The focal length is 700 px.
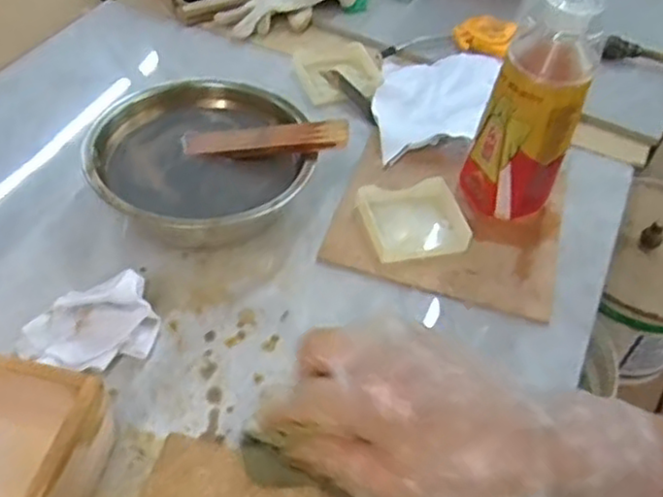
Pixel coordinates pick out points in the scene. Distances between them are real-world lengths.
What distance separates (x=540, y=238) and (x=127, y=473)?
0.369m

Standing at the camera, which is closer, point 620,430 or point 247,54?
point 620,430

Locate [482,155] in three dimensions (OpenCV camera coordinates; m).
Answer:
(0.122, -0.074, 0.565)

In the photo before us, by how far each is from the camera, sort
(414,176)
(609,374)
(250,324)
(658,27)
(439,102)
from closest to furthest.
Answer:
(250,324) < (414,176) < (439,102) < (658,27) < (609,374)

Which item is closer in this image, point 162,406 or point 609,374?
point 162,406

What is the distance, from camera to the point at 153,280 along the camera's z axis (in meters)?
0.525

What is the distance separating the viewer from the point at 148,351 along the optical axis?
1.573 feet

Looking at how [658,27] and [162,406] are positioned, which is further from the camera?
[658,27]

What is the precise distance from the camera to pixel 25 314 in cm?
49.6

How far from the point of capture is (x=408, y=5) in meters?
0.835

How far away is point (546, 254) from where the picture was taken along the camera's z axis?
0.567 meters

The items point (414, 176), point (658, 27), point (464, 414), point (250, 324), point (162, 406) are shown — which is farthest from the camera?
point (658, 27)

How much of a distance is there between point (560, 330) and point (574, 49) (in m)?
0.201

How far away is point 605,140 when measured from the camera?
70.3 centimetres

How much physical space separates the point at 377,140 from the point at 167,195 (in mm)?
210

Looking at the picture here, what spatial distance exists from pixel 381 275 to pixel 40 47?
0.462m

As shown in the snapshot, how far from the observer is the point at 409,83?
69.8cm

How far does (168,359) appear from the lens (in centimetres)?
47.9

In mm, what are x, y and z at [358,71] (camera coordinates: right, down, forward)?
(29, -188, 742)

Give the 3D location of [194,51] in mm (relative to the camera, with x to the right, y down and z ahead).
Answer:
(-147, -211, 746)

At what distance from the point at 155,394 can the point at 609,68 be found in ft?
1.982

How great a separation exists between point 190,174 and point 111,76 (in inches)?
8.25

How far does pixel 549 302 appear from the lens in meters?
0.532
